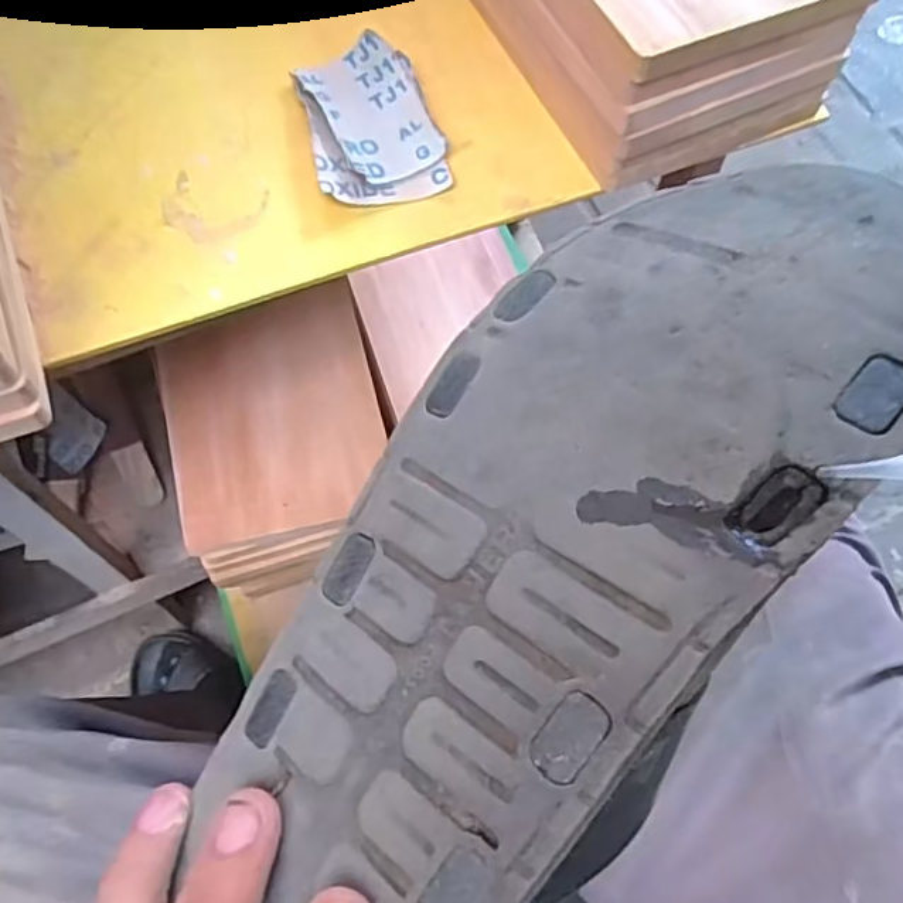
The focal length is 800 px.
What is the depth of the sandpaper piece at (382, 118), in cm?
46.0
